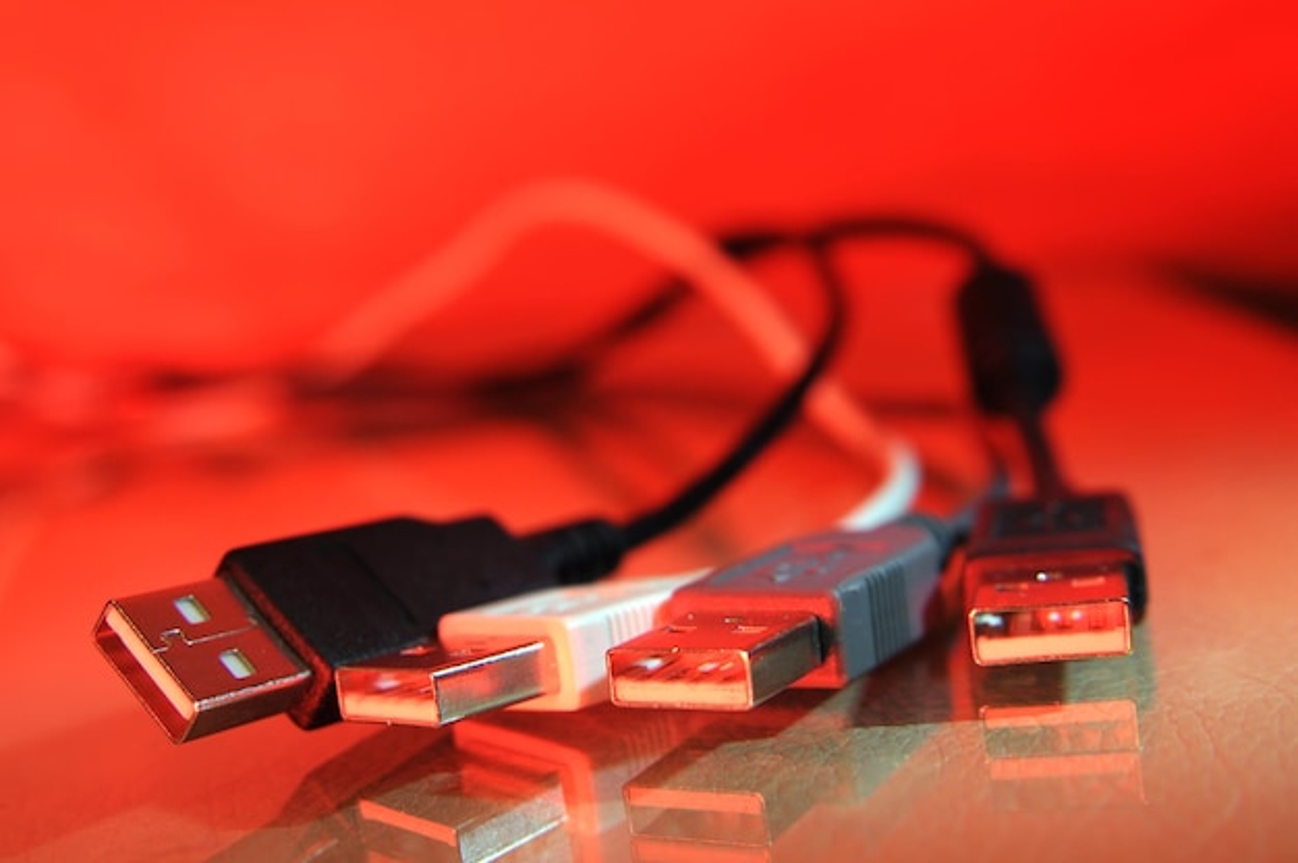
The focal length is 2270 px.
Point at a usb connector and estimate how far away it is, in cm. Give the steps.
Position in the image: (303, 619)
Endpoints: (125, 677), (544, 536)
Size in the image = sqrt((544 - 125)^2 + (677 - 536)^2) = 442 px
Real size: about 3.6 cm
Distance = focal length * real size / size in the image = 2270 * 3.6 / 442 = 18.5 cm
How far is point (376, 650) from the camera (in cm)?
18.4
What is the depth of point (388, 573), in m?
0.194
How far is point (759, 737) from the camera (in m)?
0.179
